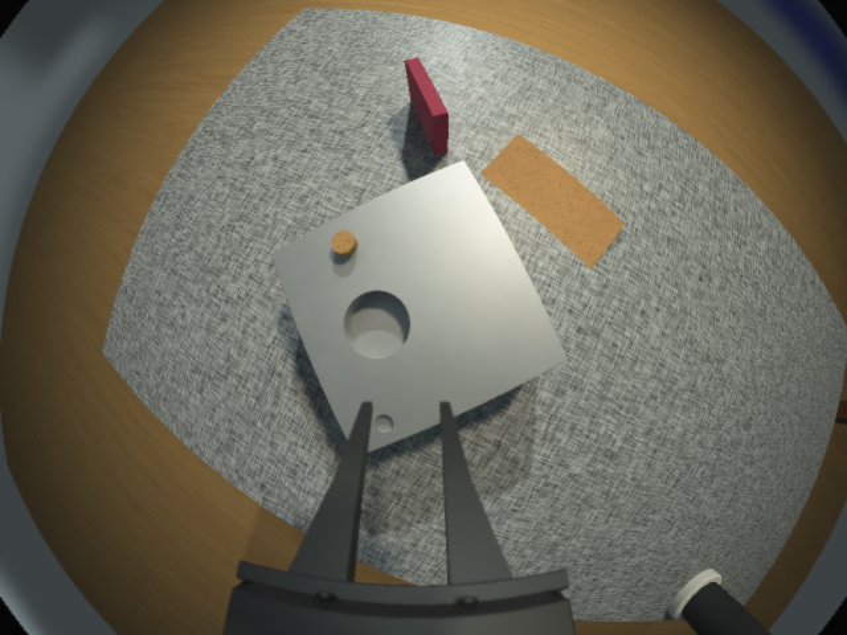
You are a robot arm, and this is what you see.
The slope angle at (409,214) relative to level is 0 deg.
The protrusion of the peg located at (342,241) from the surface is 0.009 meters.
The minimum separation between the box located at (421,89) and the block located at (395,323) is 0.051 meters.
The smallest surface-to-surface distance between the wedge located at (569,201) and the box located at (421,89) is 0.037 meters.
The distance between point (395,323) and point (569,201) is 0.190 meters.
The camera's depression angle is 85 deg.
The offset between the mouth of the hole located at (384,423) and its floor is 0.005 meters.
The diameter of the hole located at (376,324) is 0.042 meters.
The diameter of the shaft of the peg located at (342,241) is 0.015 meters.
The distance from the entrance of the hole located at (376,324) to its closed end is 0.015 meters.
